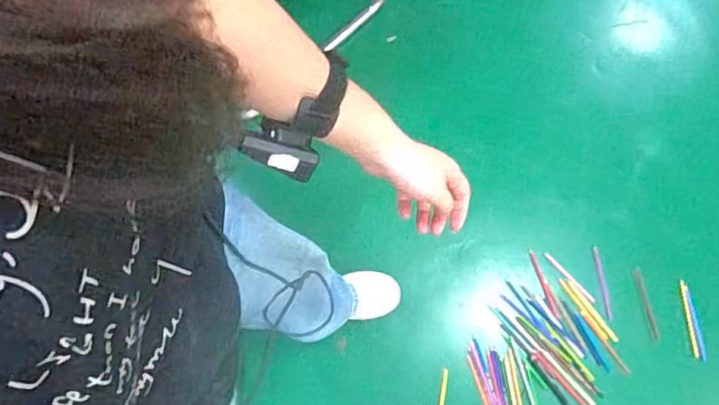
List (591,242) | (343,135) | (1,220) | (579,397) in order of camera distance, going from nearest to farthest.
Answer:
(1,220)
(343,135)
(579,397)
(591,242)

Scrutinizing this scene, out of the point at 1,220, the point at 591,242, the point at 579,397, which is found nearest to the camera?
the point at 1,220

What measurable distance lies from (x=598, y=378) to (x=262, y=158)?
113.9 cm

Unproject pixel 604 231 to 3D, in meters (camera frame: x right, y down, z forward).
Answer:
(0.648, 0.078, 1.551)

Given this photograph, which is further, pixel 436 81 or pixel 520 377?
pixel 436 81

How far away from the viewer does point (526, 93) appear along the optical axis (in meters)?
1.651

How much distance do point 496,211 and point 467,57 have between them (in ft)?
1.464

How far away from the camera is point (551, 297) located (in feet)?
4.665

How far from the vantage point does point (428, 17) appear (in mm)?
1649

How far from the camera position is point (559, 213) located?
155.0 cm

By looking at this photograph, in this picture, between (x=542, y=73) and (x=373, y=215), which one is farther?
(x=542, y=73)

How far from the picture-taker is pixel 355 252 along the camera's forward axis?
145.0 cm

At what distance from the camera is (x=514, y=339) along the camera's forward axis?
1385 millimetres

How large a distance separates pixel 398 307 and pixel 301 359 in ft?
0.871

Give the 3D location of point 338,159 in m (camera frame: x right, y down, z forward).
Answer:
(-0.050, -0.101, 1.428)

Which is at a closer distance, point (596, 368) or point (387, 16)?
point (596, 368)

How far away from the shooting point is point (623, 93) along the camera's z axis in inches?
64.65

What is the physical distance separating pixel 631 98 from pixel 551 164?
30.2 centimetres

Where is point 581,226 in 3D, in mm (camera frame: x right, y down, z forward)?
(584, 64, 1542)

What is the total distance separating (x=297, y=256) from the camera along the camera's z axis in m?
0.894

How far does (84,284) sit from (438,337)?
1243 millimetres

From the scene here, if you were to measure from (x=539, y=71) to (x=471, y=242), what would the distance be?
550 mm

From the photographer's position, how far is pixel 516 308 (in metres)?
1.406
